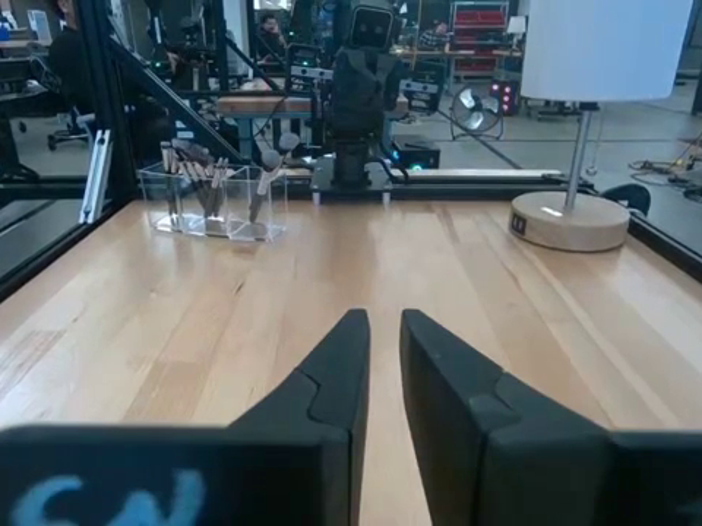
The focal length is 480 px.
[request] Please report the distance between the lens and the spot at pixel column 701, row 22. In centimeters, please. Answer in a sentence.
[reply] That's 360.0 cm.
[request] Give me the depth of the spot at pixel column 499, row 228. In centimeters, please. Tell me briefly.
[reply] Roughly 63.9 cm.
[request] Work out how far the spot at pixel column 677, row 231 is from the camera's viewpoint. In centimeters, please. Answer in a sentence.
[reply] That's 278.0 cm.
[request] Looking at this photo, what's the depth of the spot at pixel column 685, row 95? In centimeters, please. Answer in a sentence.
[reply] It's 391.7 cm away.
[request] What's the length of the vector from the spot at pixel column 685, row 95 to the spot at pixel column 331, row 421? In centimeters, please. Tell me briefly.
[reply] Close to 490.3 cm.
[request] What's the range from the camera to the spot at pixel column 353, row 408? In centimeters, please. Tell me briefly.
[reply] 6.4 cm, roughly.
